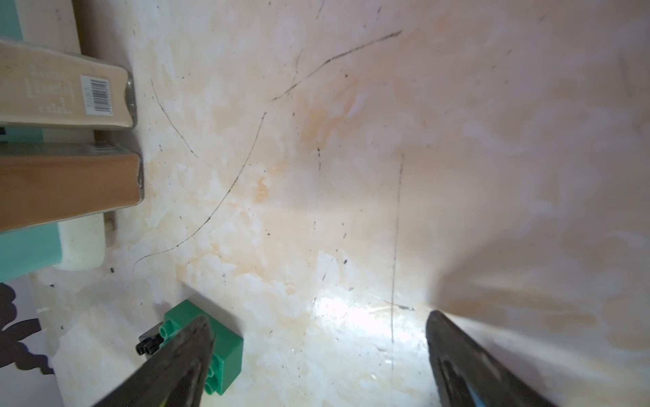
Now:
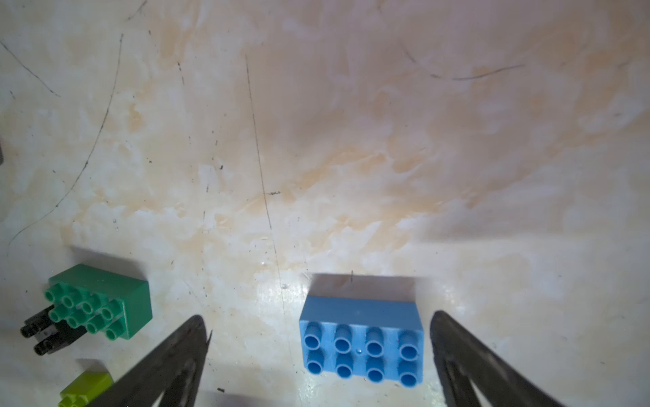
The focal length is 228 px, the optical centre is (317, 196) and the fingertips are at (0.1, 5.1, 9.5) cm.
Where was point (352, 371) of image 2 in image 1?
out of view
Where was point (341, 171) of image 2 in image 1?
[511, 314]
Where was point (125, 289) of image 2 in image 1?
[224, 344]
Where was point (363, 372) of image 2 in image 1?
out of view
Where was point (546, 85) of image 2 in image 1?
out of view
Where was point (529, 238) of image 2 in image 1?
out of view
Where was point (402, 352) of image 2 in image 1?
out of view
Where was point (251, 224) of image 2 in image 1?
[368, 329]
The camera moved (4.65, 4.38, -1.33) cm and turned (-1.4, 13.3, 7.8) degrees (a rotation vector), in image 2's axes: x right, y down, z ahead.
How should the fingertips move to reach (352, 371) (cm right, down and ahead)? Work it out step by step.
Match in image 1: out of view, so can't triangulate
Estimated depth: about 11.8 cm
Right of the camera: about 1.8 cm
Down from the camera: about 8.5 cm
From the fingertips = (right, down, depth) - fingertips = (1.8, 8.5, 11.8) - (0.1, 5.1, 9.5) = (1.7, 3.4, 2.3) cm
Between the fingers? no
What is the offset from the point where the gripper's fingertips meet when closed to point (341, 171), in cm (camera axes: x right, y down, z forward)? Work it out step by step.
Match in image 1: (511, 314)
Lens distortion: small
With the camera's turn undone = (511, 314) rotated by (1.4, -13.3, -7.8) degrees = (443, 270)
Parallax in x = 443 - 341 = 102 px
Pixels from centre = 443 - 317 = 126 px
Depth = (focal length * move right - pixels from centre * move ahead) / parallax = (228 * 4.65 - 126 * (-1.33)) / 102 = (1060.2 - (-167.58)) / 102 = 1227.78 / 102 = 12.0 cm
Right of the camera = (x - centre x) * depth / focal length = (341 - 317) * 12.0 / 228 = 1.3 cm
Down from the camera = (y - centre y) * depth / focal length = (171 - 196) * 12.0 / 228 = -1.3 cm
From the fingertips = (right, down, depth) - fingertips = (1.3, -1.3, 12.0) - (0.1, 5.1, 9.5) = (1.2, -6.4, 2.5) cm
Between the fingers? no
